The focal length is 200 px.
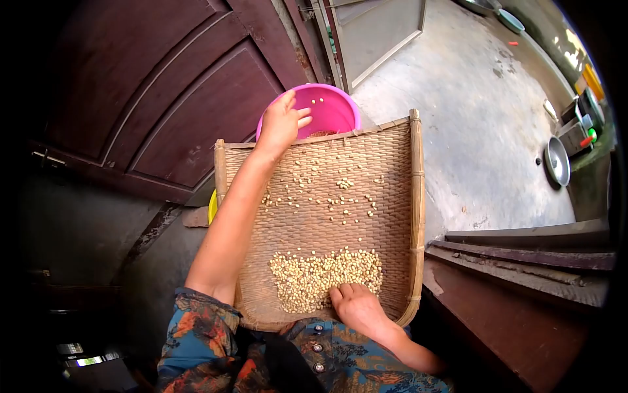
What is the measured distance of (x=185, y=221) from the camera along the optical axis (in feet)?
3.29

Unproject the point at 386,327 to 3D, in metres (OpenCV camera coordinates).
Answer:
(0.115, 0.213, 0.261)

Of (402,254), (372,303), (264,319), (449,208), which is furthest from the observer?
(449,208)

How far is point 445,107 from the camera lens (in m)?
0.90

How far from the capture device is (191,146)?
0.64 m

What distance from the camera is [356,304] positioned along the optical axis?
0.29 meters

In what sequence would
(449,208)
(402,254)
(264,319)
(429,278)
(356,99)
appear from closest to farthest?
(402,254) < (264,319) < (429,278) < (449,208) < (356,99)

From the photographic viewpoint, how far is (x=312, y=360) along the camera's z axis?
19.7cm

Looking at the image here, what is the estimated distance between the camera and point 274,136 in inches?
10.69

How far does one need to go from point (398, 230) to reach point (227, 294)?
1.036 feet

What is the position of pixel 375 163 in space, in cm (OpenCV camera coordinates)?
(12.4, -6.8, 40.2)

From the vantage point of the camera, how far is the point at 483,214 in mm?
763

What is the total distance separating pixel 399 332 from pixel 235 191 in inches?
13.35

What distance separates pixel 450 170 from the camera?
33.30 inches

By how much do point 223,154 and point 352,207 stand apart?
30.2 centimetres

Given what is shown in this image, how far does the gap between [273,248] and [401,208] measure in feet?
0.92

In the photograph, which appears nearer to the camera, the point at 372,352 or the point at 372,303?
the point at 372,352

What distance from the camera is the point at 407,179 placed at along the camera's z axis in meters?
0.35

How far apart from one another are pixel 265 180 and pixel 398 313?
329mm

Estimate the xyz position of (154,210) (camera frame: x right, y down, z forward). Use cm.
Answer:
(-92.5, 8.3, 88.3)

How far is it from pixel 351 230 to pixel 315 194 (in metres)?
0.11

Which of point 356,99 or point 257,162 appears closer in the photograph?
point 257,162

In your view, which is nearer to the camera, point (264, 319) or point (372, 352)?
point (372, 352)
